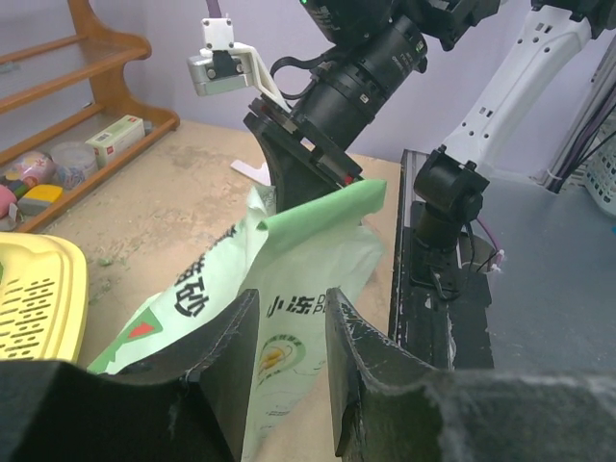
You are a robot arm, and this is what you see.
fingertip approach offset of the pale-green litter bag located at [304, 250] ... 4cm.
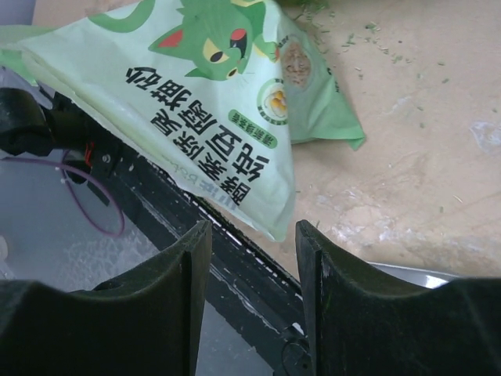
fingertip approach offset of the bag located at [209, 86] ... 16cm.
